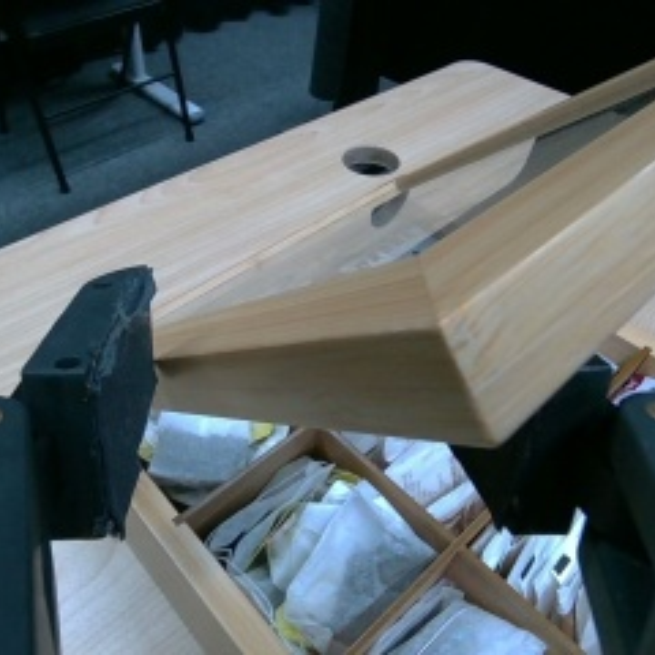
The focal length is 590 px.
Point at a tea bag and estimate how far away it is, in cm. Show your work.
Position in the image: (369, 555)
Opposite edges: (295, 624), (399, 520)
Size in the image = √((399 − 295)² + (624 − 520)²) = 147 px
Real size ≈ 5.1 cm
Depth = focal length × real size ÷ size in the image = 590 × 5.1 ÷ 147 = 20.5 cm
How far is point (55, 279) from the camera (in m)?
0.410
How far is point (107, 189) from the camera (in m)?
1.660
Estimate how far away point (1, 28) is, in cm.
142.5
